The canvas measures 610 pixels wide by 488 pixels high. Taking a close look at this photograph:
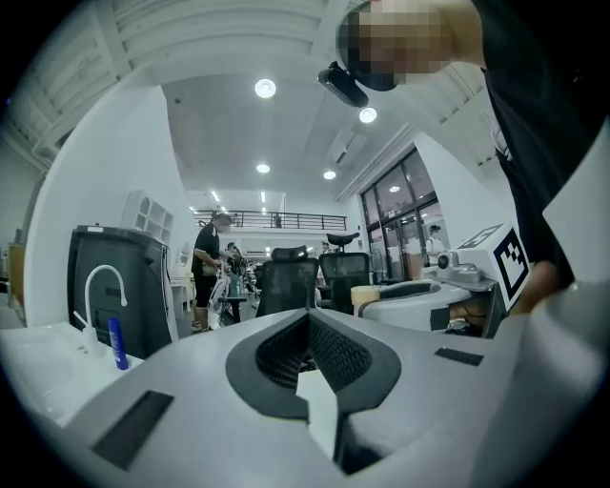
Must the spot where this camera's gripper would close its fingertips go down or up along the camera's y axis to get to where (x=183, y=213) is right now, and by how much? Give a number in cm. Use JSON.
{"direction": "up", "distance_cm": 73.5}

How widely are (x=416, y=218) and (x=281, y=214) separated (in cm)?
570.9

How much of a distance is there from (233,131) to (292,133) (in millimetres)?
2144

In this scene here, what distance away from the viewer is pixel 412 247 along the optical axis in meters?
4.185

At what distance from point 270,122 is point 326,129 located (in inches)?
78.60

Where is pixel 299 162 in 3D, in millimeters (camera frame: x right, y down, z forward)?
(-260, -3531, 5892)

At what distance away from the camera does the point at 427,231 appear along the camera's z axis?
363.8 centimetres

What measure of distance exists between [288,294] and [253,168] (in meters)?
6.517

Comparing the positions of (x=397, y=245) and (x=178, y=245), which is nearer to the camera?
(x=178, y=245)

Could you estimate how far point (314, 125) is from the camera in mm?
4222

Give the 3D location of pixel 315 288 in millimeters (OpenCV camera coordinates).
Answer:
(73, 365, 1089)

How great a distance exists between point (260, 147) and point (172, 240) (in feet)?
15.419

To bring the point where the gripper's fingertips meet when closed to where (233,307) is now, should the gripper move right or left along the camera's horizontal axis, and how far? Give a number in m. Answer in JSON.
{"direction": "left", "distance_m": 0.485}

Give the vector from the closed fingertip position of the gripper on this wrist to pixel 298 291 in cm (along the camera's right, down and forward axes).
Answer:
(-6.4, 35.8, 104.1)

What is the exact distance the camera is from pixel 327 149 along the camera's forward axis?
5223 millimetres

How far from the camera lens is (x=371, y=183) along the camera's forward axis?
5847 mm

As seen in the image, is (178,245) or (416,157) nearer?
(178,245)

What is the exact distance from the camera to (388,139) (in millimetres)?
3984

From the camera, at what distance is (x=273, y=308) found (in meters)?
1.092

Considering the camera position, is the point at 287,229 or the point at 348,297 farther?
the point at 287,229

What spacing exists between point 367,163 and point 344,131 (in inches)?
67.95

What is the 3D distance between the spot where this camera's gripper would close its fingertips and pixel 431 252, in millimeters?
3455

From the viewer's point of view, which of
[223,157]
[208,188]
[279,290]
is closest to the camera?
[279,290]

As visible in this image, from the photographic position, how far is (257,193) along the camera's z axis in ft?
23.896

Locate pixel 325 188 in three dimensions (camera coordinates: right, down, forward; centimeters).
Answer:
(108.8, -294.1, 753.6)

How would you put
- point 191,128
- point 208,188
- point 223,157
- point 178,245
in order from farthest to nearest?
point 208,188
point 223,157
point 191,128
point 178,245

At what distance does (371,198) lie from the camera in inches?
244.64
